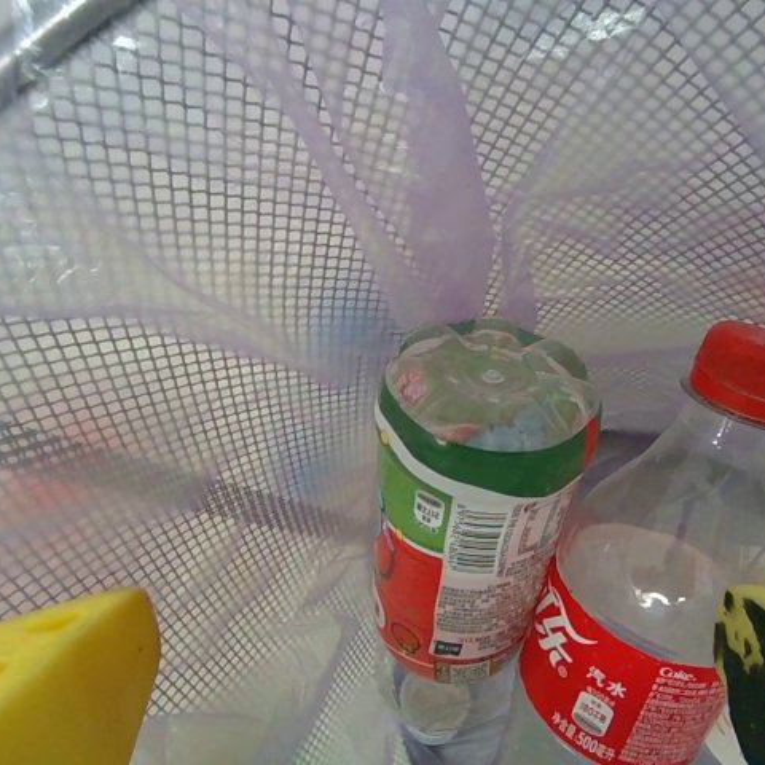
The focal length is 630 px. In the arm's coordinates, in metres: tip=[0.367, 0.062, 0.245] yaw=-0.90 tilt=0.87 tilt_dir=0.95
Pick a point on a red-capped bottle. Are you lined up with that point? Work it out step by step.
Red-capped bottle: at (617, 686)
Going straight down, the gripper lands at: (544, 624)
Offset right in the picture ≈ 0.020 m
Offset up in the picture ≈ -0.016 m
Picture right, in the arm's axes = (cos(yaw), sin(yaw)) = (cos(-0.90), sin(-0.90)) = (0.622, -0.783)
Picture up, in the arm's axes = (-sin(yaw), cos(yaw)) = (0.783, 0.622)
Move = offset right · picture right + offset up · picture up = 0.020 · (0.622, -0.783) + (-0.016) · (0.783, 0.622) = (0.000, -0.026) m
Goal = tip + move = (0.367, 0.062) + (0.000, -0.026) = (0.367, 0.036) m
Length of the move = √(0.000² + (-0.026)²) = 0.026 m
Lined up (within 0.02 m)? 0.026 ≥ 0.02, so no
